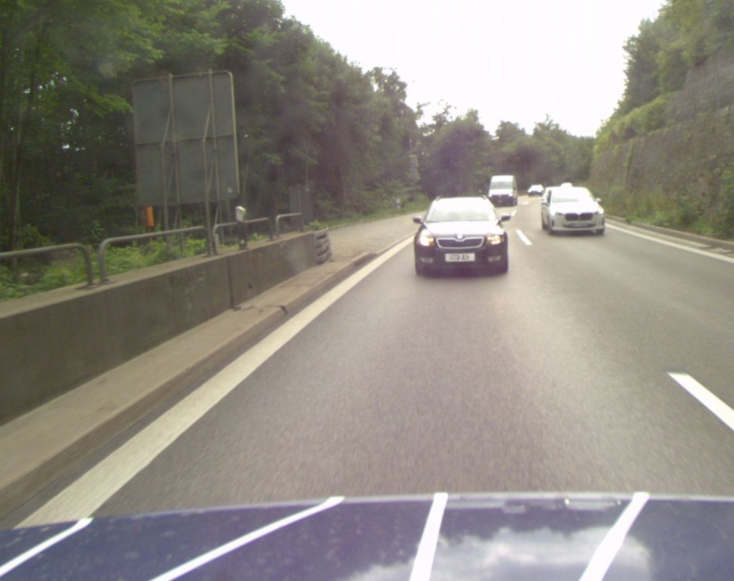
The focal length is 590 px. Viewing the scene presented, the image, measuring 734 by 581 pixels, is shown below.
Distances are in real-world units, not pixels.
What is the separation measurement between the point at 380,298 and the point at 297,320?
1.79 metres

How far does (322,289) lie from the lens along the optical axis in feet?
33.1

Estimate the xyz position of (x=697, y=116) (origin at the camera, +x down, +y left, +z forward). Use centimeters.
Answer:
(-659, -1275, 2074)

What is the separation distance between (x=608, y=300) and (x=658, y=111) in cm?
2124

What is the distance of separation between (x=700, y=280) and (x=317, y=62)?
28.5m

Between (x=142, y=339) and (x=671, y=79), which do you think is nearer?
(x=142, y=339)

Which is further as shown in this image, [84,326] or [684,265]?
[684,265]

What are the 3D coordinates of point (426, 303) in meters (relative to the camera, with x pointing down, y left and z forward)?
(0.17, -0.94, 9.06)

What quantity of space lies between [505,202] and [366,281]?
1538 inches

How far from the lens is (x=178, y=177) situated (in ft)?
39.1

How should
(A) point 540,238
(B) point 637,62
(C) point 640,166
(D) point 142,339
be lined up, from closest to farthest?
(D) point 142,339, (A) point 540,238, (C) point 640,166, (B) point 637,62

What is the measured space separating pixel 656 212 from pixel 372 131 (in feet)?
112

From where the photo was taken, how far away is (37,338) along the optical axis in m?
4.72

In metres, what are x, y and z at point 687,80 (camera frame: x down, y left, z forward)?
(-9.95, -15.40, 25.68)

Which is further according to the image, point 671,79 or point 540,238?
point 671,79

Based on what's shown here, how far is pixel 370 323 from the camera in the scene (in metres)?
7.87

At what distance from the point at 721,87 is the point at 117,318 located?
70.5 ft

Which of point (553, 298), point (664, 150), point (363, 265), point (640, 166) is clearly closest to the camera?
point (553, 298)

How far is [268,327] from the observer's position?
7495 millimetres

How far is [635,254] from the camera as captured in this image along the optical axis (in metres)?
13.6

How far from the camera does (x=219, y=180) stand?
1179 cm

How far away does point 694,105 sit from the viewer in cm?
2229

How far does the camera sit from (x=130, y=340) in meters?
5.87
